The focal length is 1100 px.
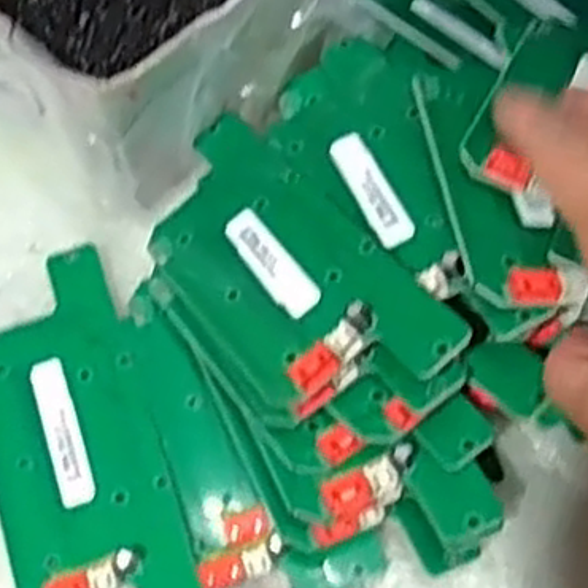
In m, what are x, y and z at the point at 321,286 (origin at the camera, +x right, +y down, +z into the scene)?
(0.008, -0.002, 0.331)

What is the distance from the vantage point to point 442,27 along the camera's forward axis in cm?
38.4

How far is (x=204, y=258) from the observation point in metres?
0.360

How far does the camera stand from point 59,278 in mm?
388

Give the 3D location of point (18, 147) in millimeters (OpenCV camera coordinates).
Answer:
(-106, -57, 418)

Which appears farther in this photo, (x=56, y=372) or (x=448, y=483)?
(x=56, y=372)

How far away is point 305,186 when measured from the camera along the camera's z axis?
361mm

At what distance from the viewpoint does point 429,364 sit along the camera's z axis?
30.1 cm

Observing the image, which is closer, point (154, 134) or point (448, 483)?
point (448, 483)

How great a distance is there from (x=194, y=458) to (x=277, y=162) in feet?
0.334

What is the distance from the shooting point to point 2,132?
422mm

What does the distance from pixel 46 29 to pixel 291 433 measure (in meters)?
0.161

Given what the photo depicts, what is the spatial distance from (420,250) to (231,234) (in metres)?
0.063

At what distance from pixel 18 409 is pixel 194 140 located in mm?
111

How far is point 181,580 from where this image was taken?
344mm

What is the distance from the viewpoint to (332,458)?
32.3 cm

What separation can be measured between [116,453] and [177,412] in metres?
0.023

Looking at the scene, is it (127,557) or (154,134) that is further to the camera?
(154,134)

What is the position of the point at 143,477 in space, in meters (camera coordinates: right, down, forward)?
(-0.048, 0.059, 0.356)

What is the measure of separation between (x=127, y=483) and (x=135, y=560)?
0.025 meters

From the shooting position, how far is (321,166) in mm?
366
